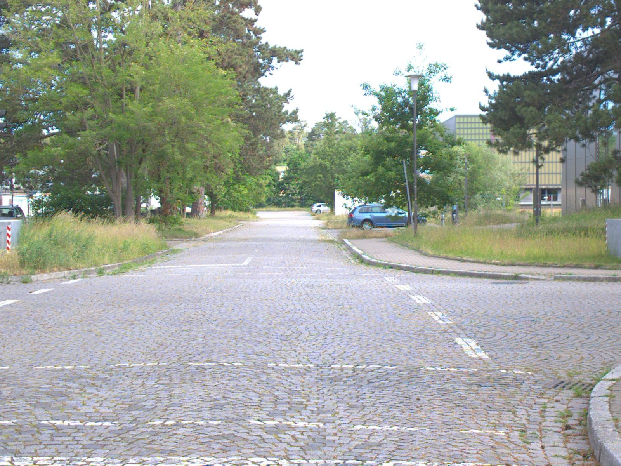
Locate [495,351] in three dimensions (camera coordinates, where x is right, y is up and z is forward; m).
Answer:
(1.89, -1.21, 13.61)

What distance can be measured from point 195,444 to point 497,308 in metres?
10.4

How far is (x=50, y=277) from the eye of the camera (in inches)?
1040

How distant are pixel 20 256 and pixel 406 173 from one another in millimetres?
27662

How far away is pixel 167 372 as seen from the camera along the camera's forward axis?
1166 centimetres

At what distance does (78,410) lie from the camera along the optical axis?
31.6ft

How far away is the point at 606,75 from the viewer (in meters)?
43.4

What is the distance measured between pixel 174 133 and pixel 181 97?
1821mm

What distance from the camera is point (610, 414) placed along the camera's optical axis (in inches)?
369

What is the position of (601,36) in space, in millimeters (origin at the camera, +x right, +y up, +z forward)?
(9199, 6182, 42018)

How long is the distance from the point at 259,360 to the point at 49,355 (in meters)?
2.11

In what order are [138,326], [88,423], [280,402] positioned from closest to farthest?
[88,423]
[280,402]
[138,326]

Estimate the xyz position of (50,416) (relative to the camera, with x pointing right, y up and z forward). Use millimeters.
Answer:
(-1823, -1273, 9335)

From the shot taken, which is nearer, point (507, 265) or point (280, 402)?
point (280, 402)

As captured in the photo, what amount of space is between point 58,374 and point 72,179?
51.6 m

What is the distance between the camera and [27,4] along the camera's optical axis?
57.8 metres

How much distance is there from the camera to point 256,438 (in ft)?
28.3

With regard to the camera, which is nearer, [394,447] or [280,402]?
[394,447]

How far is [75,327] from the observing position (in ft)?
52.2

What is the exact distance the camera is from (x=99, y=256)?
29.7m

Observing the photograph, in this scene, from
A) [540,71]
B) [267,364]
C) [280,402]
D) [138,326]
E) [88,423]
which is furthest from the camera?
[540,71]

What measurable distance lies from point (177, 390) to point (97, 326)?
17.9 ft
